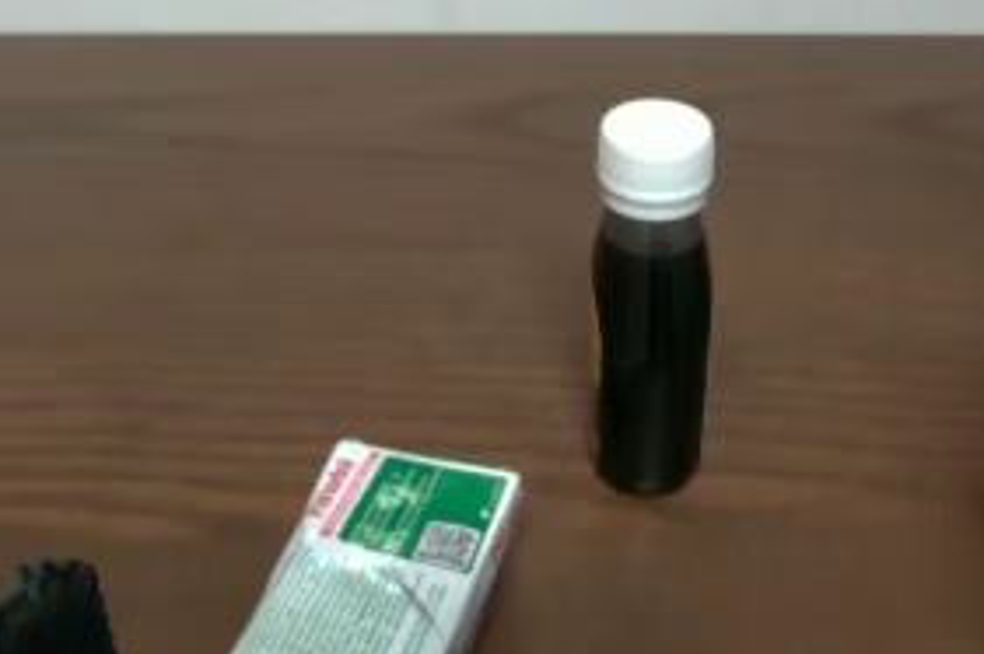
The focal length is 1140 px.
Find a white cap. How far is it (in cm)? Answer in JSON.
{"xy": [660, 141], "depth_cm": 28.7}
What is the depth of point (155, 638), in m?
0.290
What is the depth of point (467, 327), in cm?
40.4
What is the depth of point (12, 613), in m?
0.082
